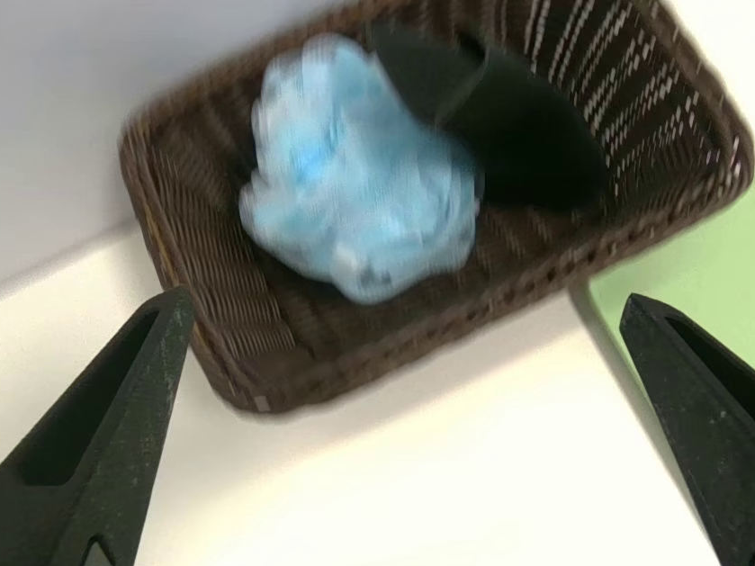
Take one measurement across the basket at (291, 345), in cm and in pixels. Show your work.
Physical size ≈ 30.3 cm
Edges: (165, 286), (683, 34)
Size in the image = √((683 − 165)² + (286 − 34)²) = 576 px
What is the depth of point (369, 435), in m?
0.377
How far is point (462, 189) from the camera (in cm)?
30.1
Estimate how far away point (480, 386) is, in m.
0.374
